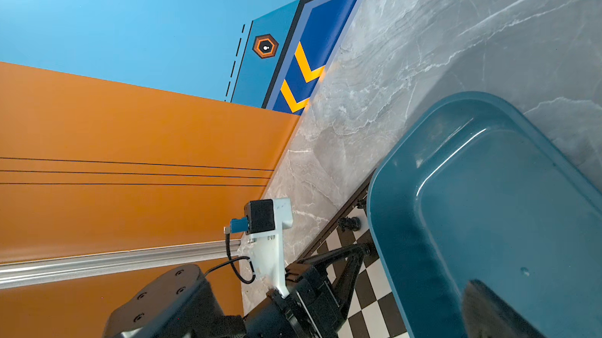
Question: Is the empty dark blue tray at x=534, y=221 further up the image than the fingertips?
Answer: yes

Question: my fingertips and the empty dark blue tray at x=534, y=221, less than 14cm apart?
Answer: no

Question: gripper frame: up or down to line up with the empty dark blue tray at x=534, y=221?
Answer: down

